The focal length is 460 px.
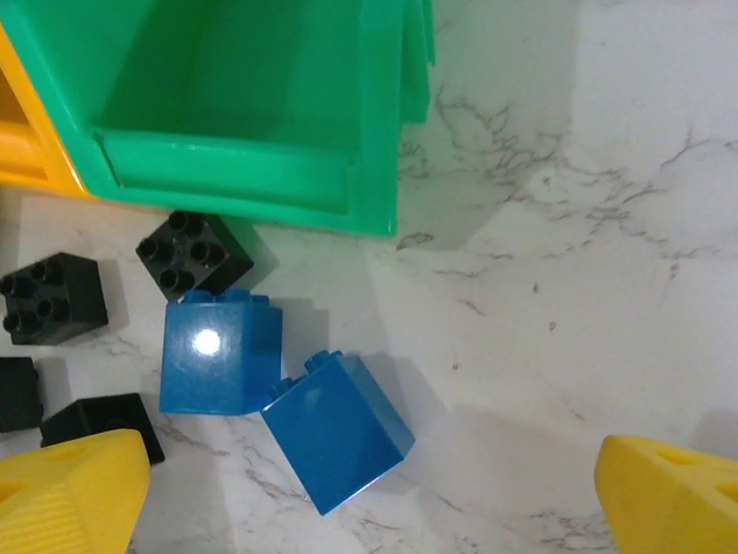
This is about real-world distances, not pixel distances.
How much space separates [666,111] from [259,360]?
17.3 centimetres

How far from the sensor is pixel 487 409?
163 millimetres

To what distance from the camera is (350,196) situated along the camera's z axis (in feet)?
0.476

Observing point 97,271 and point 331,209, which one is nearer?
point 331,209

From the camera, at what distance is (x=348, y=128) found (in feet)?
0.625

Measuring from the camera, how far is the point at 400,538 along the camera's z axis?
0.162m

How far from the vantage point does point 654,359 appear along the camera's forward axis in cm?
15.4

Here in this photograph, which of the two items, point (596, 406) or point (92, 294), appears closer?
point (596, 406)

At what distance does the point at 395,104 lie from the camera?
121 mm

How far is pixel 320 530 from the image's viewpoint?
16.9 centimetres

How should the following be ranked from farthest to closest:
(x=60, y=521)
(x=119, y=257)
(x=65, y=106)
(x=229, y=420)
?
(x=119, y=257) > (x=229, y=420) > (x=65, y=106) > (x=60, y=521)

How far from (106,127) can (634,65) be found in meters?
0.196

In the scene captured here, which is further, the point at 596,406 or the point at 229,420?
the point at 229,420

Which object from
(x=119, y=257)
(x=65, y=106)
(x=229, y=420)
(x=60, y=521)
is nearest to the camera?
(x=60, y=521)

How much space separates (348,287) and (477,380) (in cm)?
6.0

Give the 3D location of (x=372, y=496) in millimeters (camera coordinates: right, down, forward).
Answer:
(1, 80, 167)

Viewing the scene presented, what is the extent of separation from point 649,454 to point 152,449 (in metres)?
0.176

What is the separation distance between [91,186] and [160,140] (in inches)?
1.56

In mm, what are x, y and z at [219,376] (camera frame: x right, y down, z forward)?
(-50, 33, 154)

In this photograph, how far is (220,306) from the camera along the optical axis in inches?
6.20

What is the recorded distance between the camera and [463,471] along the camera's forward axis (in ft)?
0.530

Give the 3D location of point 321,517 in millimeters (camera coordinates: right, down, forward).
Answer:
(-18, 90, 170)

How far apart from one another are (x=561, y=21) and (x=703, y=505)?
179 mm
